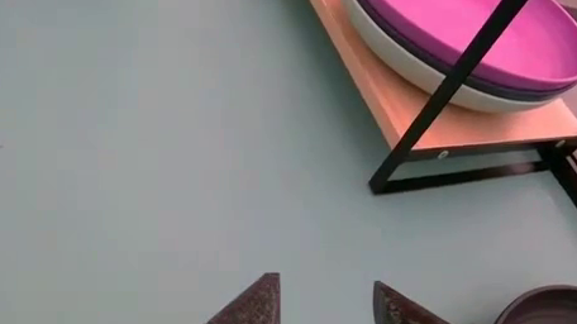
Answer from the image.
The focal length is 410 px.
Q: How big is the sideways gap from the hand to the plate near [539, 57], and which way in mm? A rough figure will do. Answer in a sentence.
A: The sideways correction needed to align the end effector with the plate near [539, 57] is 186 mm to the right.
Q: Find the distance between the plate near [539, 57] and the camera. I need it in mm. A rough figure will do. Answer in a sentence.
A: The camera is separated from the plate near [539, 57] by 310 mm.
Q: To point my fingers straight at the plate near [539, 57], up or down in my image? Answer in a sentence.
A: In the wrist camera image, pointing straight at the plate near [539, 57] requires the gripper to move up.
